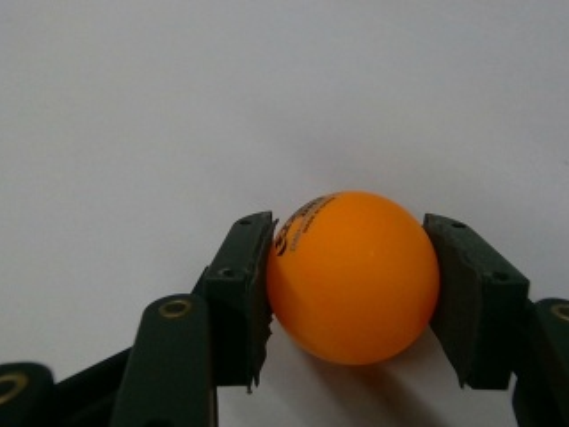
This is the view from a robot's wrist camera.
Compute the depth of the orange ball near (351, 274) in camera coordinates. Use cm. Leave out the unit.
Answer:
6.9
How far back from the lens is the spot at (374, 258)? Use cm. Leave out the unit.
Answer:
6.9
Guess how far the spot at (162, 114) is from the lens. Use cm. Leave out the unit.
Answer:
16.1
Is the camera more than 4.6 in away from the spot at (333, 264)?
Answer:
No.
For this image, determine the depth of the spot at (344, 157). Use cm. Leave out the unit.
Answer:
13.9
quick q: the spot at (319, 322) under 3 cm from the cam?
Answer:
No.
